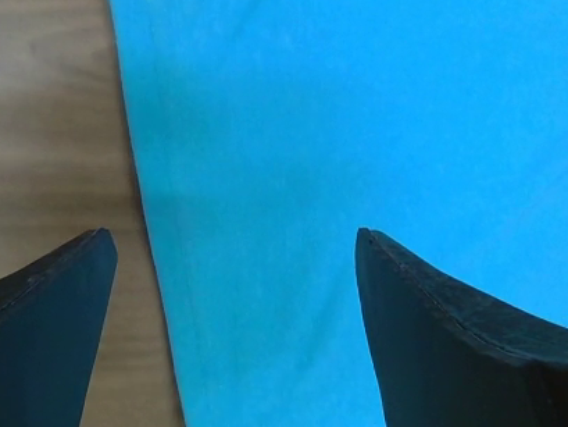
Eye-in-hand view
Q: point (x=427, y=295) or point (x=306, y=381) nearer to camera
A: point (x=427, y=295)
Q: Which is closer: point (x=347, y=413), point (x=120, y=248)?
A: point (x=120, y=248)
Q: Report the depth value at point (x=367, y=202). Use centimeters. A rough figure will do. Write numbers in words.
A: twenty-five centimetres
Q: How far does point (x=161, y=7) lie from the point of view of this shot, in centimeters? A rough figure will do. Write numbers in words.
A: twenty centimetres
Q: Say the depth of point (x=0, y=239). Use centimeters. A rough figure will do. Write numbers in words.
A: twenty centimetres
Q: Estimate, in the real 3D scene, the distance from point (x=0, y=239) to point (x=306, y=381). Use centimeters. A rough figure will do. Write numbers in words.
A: fourteen centimetres
